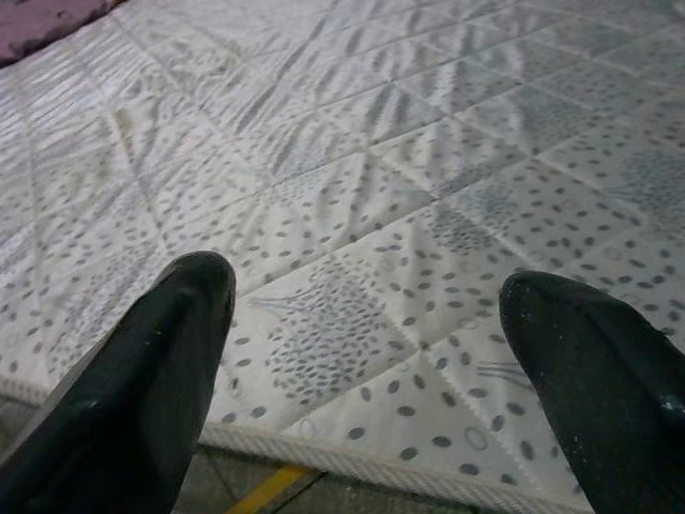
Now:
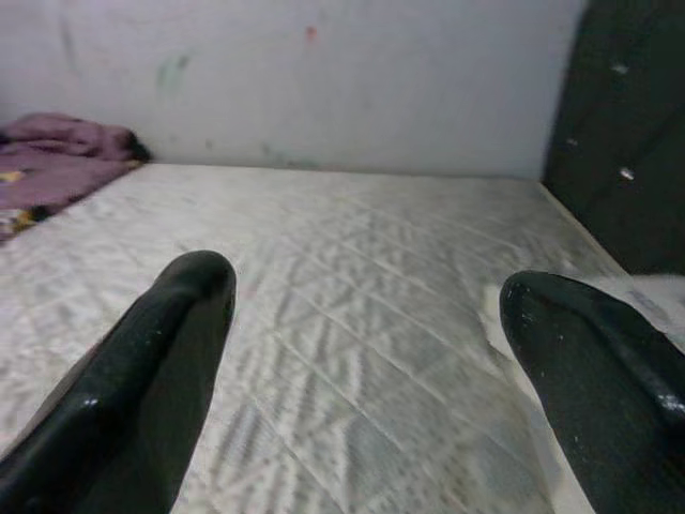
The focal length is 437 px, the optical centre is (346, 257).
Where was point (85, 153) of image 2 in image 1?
out of view
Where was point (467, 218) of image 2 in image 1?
out of view
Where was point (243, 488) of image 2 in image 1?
[402, 142]
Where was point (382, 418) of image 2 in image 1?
[556, 89]
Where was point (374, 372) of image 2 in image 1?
[536, 59]
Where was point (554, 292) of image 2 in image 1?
on the gripper
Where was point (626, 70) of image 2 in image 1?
out of view
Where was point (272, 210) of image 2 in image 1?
out of view
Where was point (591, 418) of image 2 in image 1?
on the gripper
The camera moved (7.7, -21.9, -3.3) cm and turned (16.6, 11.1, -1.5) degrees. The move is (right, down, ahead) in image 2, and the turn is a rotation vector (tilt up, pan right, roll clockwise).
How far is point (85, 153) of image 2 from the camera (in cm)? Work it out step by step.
In image 1: out of view, so can't triangulate
Depth ≈ 126.6 cm
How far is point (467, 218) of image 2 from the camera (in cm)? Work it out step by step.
In image 1: out of view, so can't triangulate
Depth ≈ 102.9 cm
